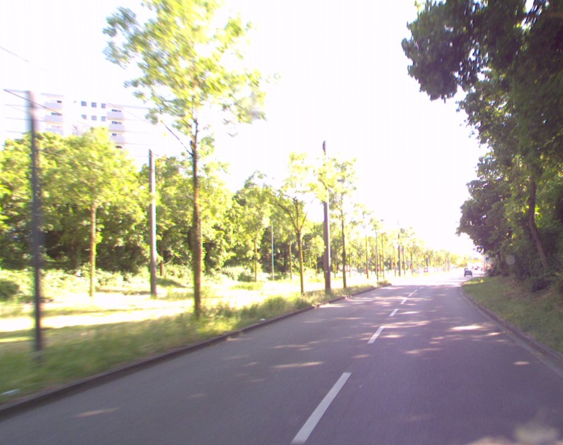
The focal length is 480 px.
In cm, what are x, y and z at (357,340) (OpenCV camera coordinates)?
(173, 255, 1044)

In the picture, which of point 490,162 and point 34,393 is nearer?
point 34,393

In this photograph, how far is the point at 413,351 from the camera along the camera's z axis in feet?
28.1

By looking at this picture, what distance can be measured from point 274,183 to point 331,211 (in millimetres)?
10362

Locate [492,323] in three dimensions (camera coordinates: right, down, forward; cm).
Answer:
(589, 275, 1233)

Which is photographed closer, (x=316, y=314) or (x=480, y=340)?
(x=480, y=340)

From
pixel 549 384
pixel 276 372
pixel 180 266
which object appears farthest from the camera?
pixel 180 266

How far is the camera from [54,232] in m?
40.1

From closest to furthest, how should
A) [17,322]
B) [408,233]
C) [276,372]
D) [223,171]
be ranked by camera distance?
[276,372] < [17,322] < [223,171] < [408,233]

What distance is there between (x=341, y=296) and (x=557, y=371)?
1948 centimetres

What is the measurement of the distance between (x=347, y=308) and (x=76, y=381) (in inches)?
514

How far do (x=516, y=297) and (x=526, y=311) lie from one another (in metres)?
5.91

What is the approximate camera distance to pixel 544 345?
303 inches

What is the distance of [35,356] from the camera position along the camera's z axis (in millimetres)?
7447

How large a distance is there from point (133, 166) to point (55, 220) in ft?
44.1

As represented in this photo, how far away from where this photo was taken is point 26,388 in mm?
6576

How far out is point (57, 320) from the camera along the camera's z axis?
1705cm

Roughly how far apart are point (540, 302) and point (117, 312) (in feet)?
48.0

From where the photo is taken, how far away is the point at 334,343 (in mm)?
10123

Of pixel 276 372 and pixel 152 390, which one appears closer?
pixel 152 390

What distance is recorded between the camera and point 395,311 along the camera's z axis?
17310mm

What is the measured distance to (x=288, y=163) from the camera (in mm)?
21915

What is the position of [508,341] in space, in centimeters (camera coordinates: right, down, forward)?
(471, 243, 907)
